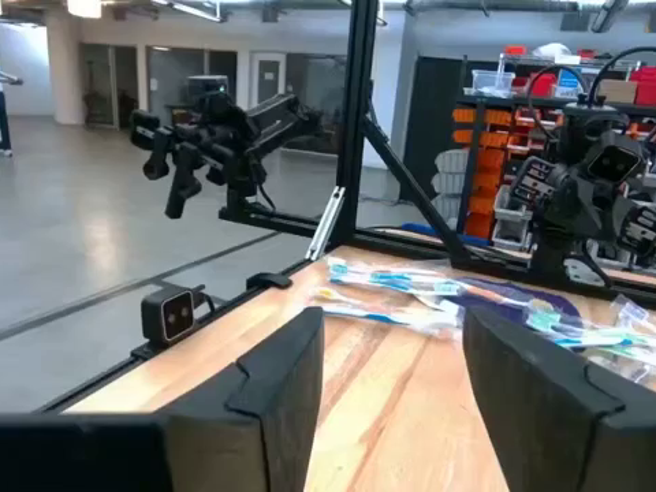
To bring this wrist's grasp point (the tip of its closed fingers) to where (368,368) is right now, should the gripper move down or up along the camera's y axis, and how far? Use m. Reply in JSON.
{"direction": "down", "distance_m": 0.103}

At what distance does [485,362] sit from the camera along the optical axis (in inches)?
3.57

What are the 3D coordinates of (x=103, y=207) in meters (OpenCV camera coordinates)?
(-2.039, -0.353, 4.130)

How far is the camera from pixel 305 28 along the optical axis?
5209mm

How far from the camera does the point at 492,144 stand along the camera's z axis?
251.5 centimetres

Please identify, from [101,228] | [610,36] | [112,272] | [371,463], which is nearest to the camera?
[371,463]

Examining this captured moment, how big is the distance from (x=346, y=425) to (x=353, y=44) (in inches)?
24.09

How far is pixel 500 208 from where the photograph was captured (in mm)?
2247

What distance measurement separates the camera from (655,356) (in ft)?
1.63

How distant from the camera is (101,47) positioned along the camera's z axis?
543.2 centimetres

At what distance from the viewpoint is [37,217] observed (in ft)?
12.19

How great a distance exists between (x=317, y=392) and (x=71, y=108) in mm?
6454

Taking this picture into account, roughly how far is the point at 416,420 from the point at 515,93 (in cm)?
249.0

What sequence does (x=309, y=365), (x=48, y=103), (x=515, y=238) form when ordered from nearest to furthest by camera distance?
(x=309, y=365) < (x=515, y=238) < (x=48, y=103)

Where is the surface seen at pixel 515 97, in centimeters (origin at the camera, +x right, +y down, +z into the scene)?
(103.8, -81.7, 239.8)

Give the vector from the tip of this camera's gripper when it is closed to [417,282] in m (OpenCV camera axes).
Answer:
(0.113, 0.033, 0.524)

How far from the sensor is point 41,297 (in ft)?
7.89

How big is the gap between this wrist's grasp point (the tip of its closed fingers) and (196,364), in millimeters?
358

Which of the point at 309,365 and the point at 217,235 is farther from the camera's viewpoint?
the point at 217,235

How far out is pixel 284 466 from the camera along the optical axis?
0.07 metres

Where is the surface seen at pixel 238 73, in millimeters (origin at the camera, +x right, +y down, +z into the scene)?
(-1067, -2075, 5394)

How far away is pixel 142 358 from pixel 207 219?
12.200 feet

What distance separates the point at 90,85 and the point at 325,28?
2941 mm

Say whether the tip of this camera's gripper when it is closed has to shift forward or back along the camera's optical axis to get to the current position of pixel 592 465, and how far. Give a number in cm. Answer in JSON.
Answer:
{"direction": "back", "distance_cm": 5.1}

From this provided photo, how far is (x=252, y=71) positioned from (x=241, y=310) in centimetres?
534.8

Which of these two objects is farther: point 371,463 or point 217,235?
point 217,235

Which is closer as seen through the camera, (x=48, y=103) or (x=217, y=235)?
(x=217, y=235)
